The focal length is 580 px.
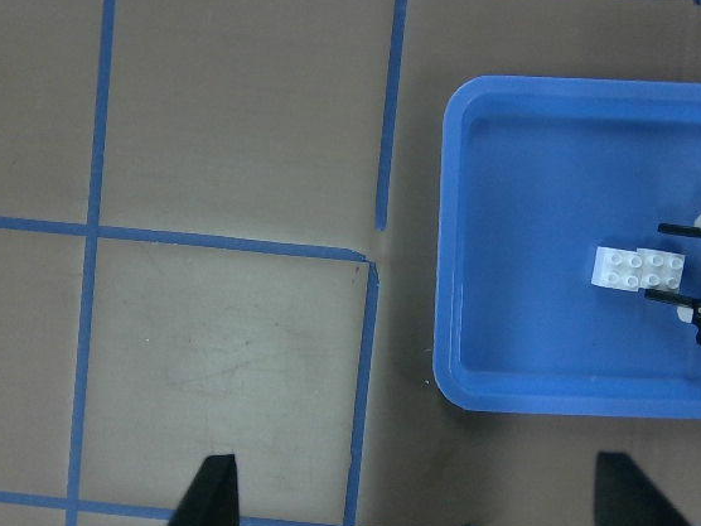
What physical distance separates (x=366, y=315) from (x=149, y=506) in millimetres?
253

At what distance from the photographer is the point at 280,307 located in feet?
1.648

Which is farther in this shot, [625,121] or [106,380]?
[106,380]

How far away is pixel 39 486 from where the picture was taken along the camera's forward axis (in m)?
0.527

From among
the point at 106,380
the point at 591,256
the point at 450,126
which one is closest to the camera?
the point at 450,126

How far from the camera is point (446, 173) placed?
17.86 inches

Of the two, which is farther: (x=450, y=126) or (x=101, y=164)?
(x=101, y=164)

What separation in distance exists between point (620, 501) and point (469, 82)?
37.4 cm

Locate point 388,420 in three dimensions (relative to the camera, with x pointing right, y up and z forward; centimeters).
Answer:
(3.3, -13.6, 50.5)

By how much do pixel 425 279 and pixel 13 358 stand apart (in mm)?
362

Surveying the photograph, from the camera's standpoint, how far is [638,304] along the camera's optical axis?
0.485m

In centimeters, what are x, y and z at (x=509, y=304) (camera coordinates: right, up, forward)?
(13.5, -3.5, 49.0)

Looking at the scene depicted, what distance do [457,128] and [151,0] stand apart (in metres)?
0.275

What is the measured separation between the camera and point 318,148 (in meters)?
0.490

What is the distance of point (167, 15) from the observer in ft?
1.598

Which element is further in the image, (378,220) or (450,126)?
(378,220)

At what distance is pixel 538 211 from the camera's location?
1.584ft

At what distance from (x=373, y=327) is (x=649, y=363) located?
0.237 metres

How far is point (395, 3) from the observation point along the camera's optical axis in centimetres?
47.6

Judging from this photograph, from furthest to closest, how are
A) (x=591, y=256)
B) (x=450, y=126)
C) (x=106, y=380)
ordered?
(x=106, y=380) > (x=591, y=256) > (x=450, y=126)

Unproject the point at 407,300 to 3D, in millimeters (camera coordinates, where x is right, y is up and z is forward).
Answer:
(49, -32, 496)

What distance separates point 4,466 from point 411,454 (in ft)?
1.168

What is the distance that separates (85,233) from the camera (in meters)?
0.506
